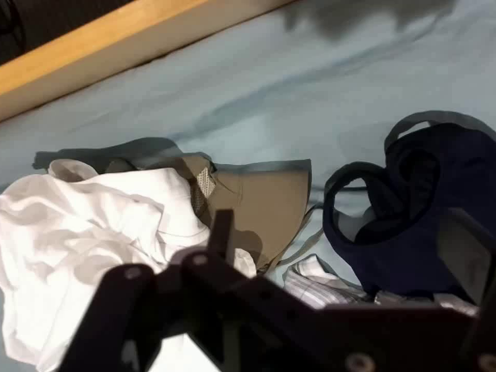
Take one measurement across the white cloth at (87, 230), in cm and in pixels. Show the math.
Physical size ≈ 20.6 cm
Edges: (4, 299), (164, 168)
Apparent size = √((164 − 4)² + (299 − 168)²) = 207 px
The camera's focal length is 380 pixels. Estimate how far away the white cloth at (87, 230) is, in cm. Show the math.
Depth = focal length × physical size / apparent size = 380 × 20.6 / 207 = 37.8 cm
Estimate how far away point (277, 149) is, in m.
0.436
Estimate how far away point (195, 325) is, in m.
0.116
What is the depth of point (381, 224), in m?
0.424
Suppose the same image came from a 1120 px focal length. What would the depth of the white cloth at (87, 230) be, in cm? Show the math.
Depth = focal length × physical size / apparent size = 1120 × 20.6 / 207 = 111.5 cm
